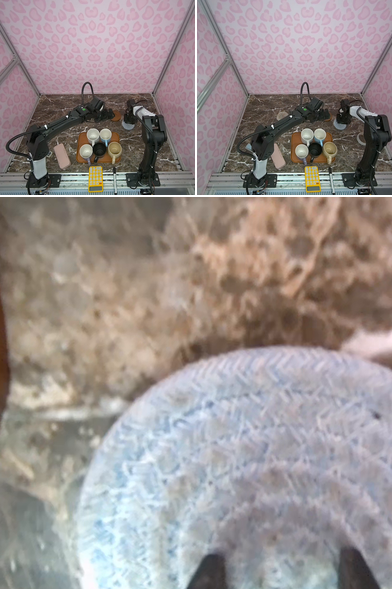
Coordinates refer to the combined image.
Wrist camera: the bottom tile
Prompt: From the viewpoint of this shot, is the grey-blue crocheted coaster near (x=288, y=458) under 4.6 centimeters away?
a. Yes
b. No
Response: b

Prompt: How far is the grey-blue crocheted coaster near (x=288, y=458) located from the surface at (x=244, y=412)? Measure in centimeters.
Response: 1.4 centimeters.

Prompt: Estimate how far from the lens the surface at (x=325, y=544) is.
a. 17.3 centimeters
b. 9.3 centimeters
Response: b

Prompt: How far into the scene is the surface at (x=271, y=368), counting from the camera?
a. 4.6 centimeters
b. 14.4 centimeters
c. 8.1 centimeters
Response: c

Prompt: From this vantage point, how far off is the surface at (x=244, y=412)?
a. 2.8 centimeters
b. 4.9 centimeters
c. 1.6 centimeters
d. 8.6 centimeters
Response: d

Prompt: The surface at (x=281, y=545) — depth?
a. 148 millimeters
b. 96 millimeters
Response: b

